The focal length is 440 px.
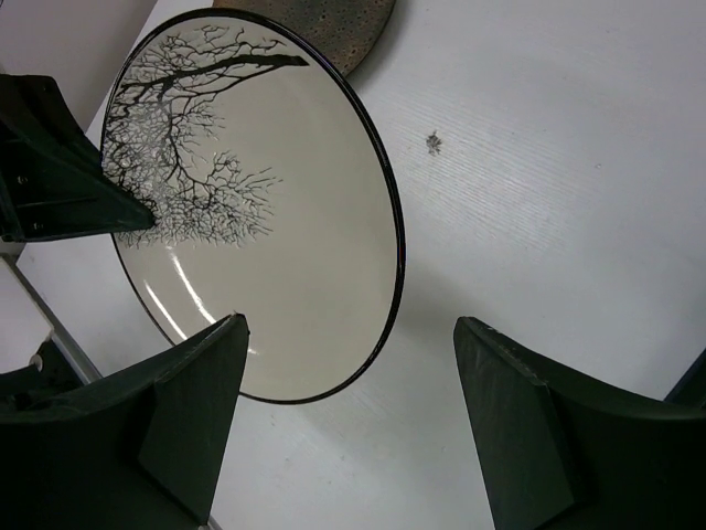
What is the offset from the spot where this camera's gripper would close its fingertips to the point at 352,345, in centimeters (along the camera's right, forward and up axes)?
(0.2, 6.7, -2.0)

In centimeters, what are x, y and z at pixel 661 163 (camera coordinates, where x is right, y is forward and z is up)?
(24.0, 33.0, 7.6)

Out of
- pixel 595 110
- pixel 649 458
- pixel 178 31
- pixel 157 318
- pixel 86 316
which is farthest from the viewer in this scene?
pixel 86 316

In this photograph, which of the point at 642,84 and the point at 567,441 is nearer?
the point at 567,441

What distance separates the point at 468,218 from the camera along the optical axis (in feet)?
1.263

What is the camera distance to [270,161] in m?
0.220

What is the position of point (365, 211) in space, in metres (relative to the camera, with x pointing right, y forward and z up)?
(0.007, 0.194, 0.023)

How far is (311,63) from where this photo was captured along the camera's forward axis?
186mm

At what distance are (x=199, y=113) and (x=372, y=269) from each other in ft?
0.428

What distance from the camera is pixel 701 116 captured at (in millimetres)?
324

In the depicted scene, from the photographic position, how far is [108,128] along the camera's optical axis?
0.266 meters

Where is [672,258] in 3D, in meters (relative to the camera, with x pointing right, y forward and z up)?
(0.239, 0.318, 0.003)

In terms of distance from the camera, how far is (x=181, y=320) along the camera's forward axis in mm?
290

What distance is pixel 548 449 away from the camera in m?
0.077

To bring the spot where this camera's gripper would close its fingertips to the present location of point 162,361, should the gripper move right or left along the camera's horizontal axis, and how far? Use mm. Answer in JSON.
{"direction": "left", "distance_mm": 43}

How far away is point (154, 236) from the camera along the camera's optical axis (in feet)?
0.943

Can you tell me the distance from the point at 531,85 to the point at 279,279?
0.294m

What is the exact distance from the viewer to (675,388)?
0.294m

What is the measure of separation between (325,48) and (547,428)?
47.4 cm

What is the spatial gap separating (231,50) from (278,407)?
33.6cm

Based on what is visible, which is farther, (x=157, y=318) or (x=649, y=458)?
(x=157, y=318)

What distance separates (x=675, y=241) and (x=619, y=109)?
0.373ft

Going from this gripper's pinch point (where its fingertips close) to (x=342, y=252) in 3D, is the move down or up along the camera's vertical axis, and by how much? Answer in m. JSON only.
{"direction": "up", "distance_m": 0.026}

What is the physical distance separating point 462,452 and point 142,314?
0.398 m

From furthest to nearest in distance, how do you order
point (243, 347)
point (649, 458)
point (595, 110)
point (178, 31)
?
point (595, 110), point (178, 31), point (243, 347), point (649, 458)

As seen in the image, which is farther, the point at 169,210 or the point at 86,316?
the point at 86,316

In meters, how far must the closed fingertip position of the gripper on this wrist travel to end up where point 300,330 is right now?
0.093
